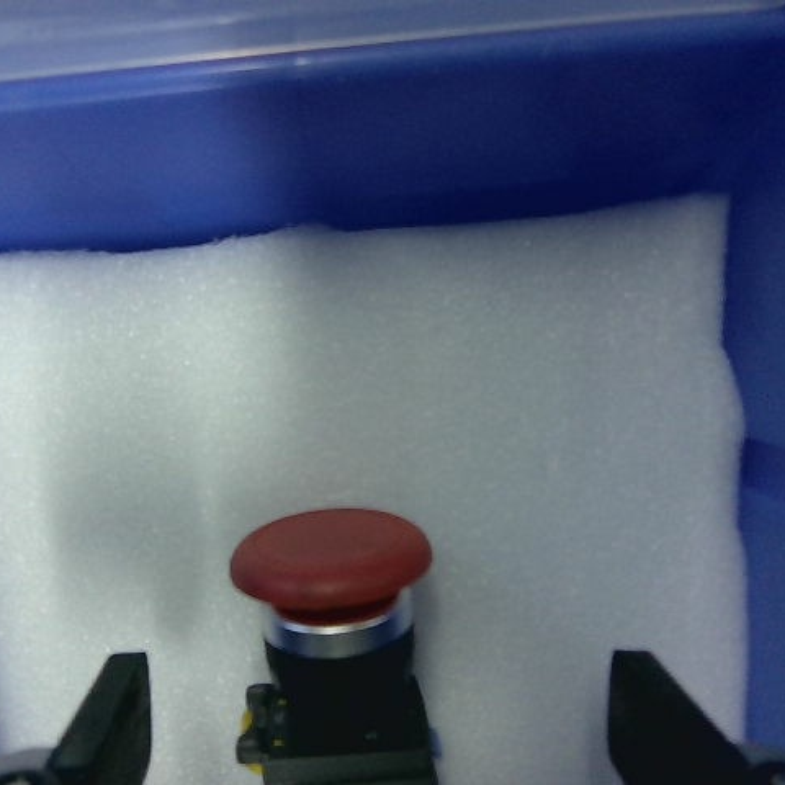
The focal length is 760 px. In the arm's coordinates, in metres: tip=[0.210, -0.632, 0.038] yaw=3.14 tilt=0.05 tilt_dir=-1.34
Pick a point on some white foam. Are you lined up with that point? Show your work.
White foam: at (290, 360)
Spot straight below the gripper: (387, 667)
Gap right in the image ≈ -0.019 m
Gap up in the image ≈ 0.066 m
Image right, in the arm's axes = (cos(yaw), sin(yaw)) = (cos(3.14), sin(3.14)) = (-1.000, 0.002)
Image up, in the arm's axes = (-sin(yaw), cos(yaw)) = (-0.002, -1.000)
Move = gap right × image right + gap up × image up = -0.019 × (-1.000, 0.002) + 0.066 × (-0.002, -1.000) = (0.019, -0.066) m
Goal = tip + move = (0.210, -0.632) + (0.019, -0.066) = (0.229, -0.698) m
Distance to move = √(0.019² + (-0.066)²) = 0.069 m
Lined up (within 0.02 m)? 0.069 ≥ 0.02, so no
